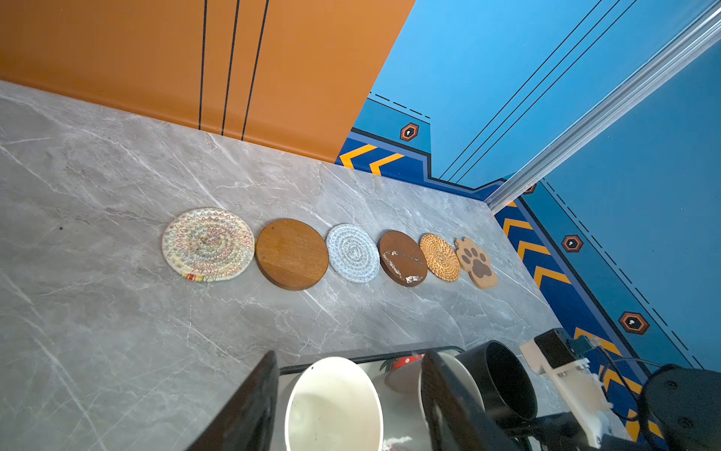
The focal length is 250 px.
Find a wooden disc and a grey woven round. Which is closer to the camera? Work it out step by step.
Wooden disc: pixel (291, 251), depth: about 37.4 cm
Grey woven round: pixel (354, 256), depth: about 43.0 cm
Depths: 37.4 < 43.0
Closer to the camera: wooden disc
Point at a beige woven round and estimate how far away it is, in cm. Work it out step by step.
Pixel: (441, 259)
Opposite edges: (431, 233), (450, 281)
Apparent span = sqrt((450 - 431)^2 + (281 - 233)^2) = 52 px
Real span: about 10.4 cm
Distance from the camera = focal length * real span / apparent span = 250 * 10.4 / 52 = 50.0 cm
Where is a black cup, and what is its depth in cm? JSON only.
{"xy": [507, 409], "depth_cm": 27.6}
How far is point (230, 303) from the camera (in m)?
0.31
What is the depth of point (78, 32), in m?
0.33
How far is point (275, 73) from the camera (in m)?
0.42
